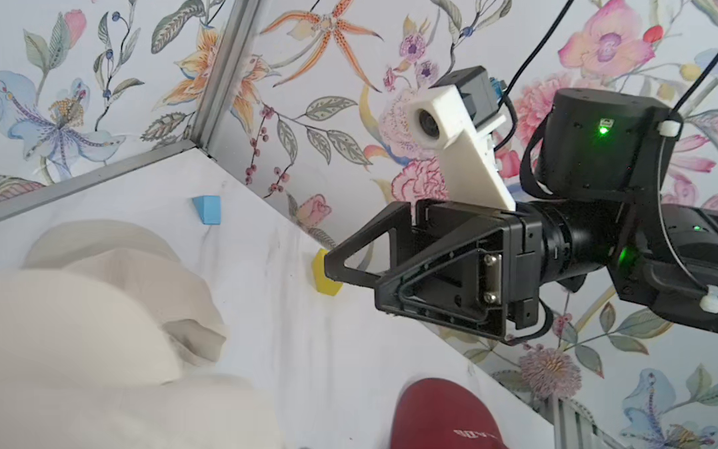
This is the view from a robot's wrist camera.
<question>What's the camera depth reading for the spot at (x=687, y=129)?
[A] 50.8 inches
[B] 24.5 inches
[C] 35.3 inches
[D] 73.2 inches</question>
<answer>B</answer>
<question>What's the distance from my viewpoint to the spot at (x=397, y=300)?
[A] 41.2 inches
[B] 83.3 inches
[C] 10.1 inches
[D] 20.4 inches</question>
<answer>C</answer>
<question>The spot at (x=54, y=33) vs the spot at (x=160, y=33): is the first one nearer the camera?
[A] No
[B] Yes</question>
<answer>B</answer>
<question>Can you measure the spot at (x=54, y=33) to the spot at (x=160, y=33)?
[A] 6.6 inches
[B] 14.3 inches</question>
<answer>A</answer>
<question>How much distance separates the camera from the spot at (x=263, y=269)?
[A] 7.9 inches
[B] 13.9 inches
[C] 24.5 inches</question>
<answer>C</answer>
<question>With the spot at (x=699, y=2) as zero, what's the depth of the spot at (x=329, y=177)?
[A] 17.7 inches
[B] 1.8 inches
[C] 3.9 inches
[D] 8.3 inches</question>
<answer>D</answer>
